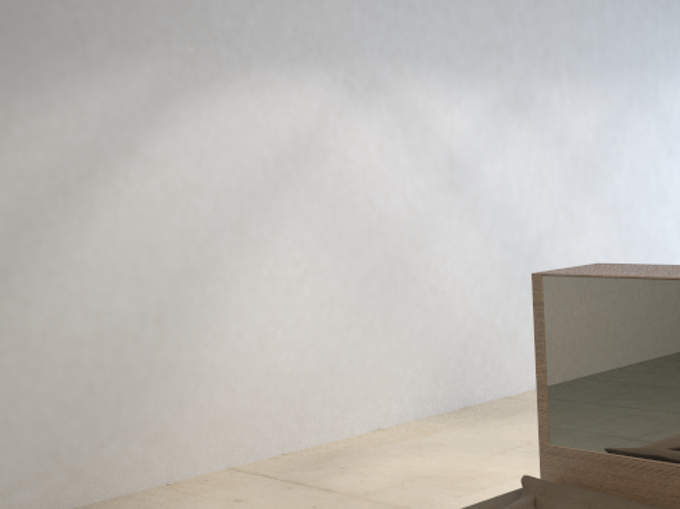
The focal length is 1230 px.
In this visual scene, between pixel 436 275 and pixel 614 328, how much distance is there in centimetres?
388

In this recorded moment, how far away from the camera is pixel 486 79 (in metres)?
6.37

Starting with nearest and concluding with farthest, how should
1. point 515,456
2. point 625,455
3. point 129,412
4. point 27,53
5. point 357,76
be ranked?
point 625,455, point 27,53, point 129,412, point 515,456, point 357,76

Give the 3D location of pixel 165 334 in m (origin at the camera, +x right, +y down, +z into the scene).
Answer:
(-0.70, 0.32, 4.90)

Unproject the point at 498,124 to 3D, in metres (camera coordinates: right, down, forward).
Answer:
(0.82, -0.68, 6.45)

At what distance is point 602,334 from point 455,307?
398 centimetres

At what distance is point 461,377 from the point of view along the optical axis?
246 inches

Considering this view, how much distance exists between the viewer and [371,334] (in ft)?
18.9

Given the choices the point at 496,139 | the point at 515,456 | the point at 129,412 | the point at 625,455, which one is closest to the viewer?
the point at 625,455

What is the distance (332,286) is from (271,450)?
0.79 metres

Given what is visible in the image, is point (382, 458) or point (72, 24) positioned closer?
point (72, 24)

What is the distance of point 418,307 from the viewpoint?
6.01 metres

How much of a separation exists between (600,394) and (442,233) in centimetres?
389

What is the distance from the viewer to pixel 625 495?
2.23 metres

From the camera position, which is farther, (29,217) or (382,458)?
(382,458)

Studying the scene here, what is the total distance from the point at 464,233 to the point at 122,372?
2172 mm

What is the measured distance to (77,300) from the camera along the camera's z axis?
4.60 m

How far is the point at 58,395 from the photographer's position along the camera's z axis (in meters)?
4.55

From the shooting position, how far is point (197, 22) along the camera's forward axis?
5.00m

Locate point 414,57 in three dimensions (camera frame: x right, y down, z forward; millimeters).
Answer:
(358, -957, 5964)

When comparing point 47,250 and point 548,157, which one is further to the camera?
point 548,157

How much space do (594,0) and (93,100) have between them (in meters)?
3.52

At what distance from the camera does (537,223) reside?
6699mm
